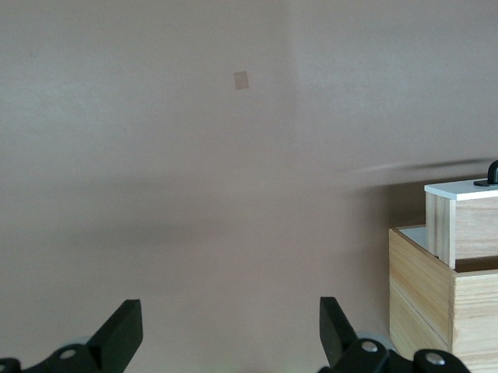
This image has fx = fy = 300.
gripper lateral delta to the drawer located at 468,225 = right: 33.7 cm
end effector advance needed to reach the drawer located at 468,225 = 28.8 cm
